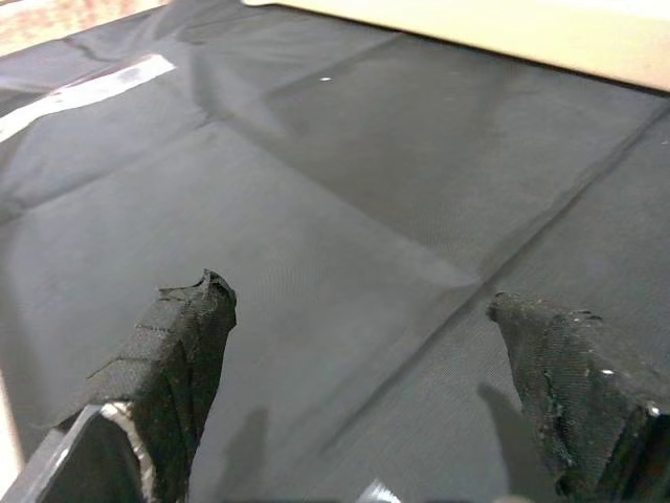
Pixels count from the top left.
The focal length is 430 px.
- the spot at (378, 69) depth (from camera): 13.7 inches
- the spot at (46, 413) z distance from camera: 7.1 inches
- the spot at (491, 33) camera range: 12.6 inches
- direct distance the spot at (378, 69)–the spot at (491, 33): 3.5 inches
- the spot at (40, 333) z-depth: 8.2 inches
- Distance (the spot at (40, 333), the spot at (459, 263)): 8.2 inches
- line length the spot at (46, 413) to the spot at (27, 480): 6.4 inches
